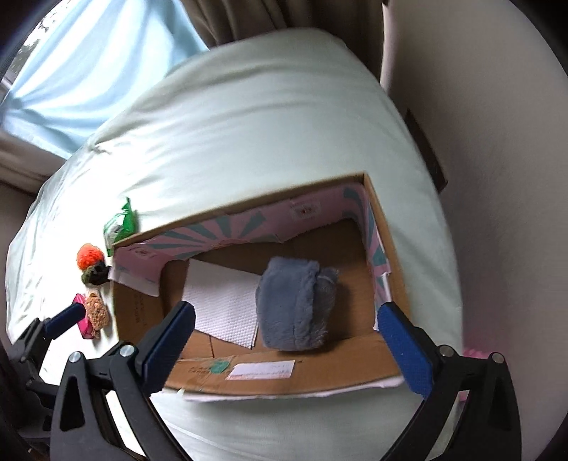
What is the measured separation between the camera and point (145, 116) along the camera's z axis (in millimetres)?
386

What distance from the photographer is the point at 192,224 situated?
0.634 feet

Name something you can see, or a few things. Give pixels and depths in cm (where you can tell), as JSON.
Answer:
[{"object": "green packet", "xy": [121, 223], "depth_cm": 29.2}, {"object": "white textured cloth", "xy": [224, 309], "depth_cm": 24.8}, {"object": "rolled grey fuzzy cloth", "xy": [296, 301], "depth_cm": 17.9}, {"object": "orange pom-pom", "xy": [91, 255]}, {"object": "open cardboard box", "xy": [284, 378], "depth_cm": 15.4}]

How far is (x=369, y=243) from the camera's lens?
7.57 inches

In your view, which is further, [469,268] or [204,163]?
[469,268]

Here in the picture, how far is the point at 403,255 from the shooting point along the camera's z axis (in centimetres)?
21.8

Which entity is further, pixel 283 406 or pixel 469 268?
pixel 469 268

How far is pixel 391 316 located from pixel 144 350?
4.43 inches

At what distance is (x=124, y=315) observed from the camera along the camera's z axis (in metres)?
0.20

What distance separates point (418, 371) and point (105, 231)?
454 millimetres

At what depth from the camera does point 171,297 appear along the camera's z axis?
0.876ft

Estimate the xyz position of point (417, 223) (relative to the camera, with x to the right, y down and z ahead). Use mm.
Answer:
(155, -22, 222)

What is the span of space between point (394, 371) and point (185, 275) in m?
0.26

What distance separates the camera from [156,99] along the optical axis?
376 mm

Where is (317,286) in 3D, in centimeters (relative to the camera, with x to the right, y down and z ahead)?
(2.8, 3.9, 18.5)

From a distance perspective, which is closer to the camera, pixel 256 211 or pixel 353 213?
pixel 256 211

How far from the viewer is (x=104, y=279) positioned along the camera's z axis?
30.5 cm

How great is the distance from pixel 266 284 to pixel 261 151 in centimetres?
19.4
